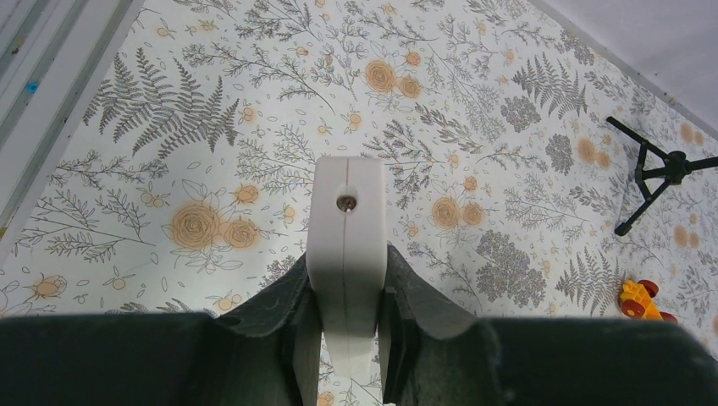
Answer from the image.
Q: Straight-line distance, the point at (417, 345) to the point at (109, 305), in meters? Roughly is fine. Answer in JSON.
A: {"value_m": 0.33}
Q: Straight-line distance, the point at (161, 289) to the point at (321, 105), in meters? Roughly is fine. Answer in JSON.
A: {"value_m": 0.24}
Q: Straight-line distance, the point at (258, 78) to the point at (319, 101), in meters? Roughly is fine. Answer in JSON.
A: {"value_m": 0.07}
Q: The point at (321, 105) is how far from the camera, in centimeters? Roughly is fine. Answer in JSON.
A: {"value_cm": 40}
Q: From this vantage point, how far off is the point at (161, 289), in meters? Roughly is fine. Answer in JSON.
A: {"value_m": 0.32}
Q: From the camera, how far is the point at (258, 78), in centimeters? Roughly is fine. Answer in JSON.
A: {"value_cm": 37}
